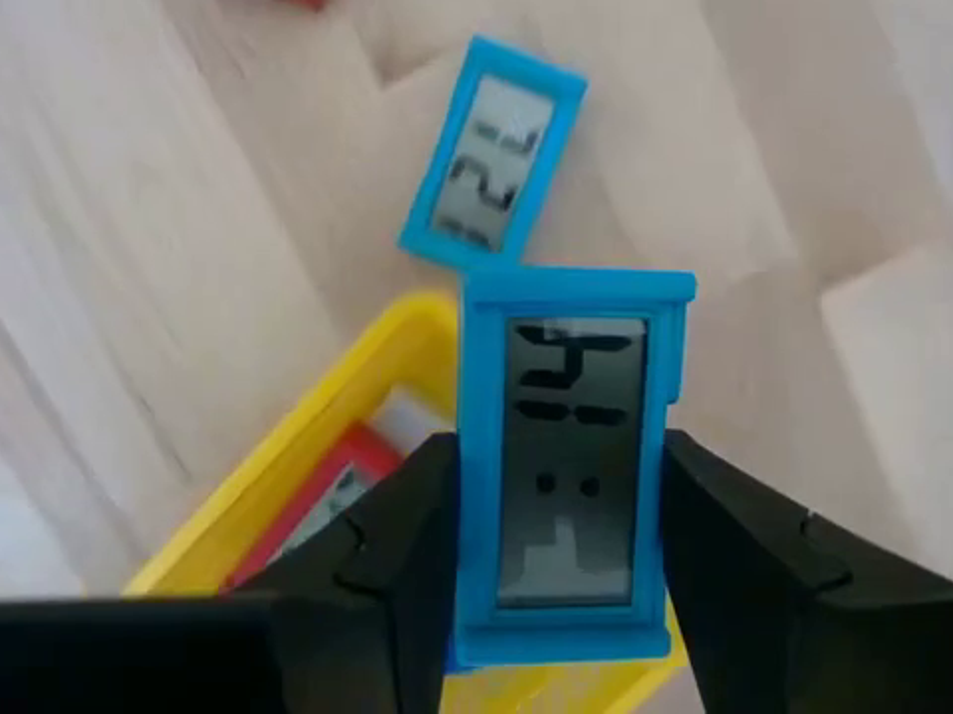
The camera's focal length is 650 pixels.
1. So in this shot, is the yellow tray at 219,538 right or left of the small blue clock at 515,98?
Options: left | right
left
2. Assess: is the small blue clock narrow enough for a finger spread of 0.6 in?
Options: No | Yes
No
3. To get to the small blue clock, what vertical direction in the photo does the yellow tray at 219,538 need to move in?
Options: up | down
up
